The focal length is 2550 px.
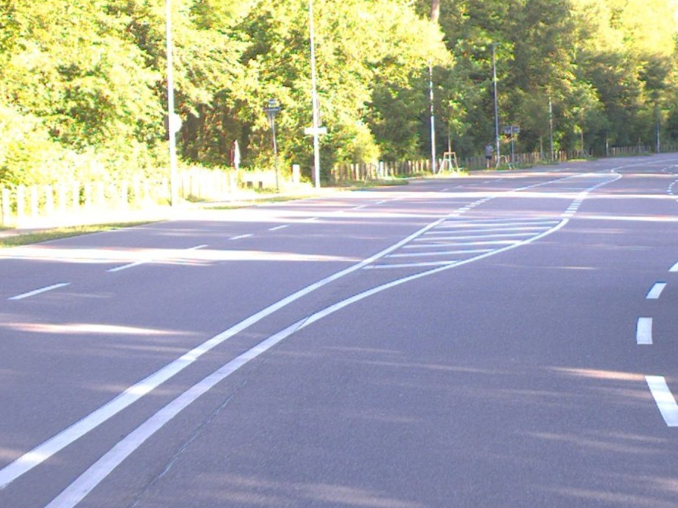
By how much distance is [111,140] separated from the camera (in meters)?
79.1

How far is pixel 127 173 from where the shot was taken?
72811 millimetres

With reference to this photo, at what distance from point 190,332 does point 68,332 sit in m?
1.01

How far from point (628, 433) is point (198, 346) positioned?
6507 millimetres

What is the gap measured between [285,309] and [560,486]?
1317cm

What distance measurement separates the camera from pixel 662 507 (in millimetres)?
11211

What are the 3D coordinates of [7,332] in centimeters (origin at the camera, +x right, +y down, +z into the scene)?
(-278, 66, 2153)

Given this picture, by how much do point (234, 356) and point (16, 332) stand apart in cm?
304

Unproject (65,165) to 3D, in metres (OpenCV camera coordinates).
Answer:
(-7.29, -2.35, 68.36)

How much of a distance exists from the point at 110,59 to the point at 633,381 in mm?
60939

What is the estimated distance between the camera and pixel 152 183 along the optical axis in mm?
75886

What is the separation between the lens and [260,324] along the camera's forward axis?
2268cm

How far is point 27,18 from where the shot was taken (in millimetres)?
68467

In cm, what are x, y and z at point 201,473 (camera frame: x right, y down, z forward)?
(-66, 105, 1240)

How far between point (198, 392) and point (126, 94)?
61.5 m

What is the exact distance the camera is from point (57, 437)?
13924 mm

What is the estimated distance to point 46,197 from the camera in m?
62.2

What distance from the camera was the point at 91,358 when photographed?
756 inches
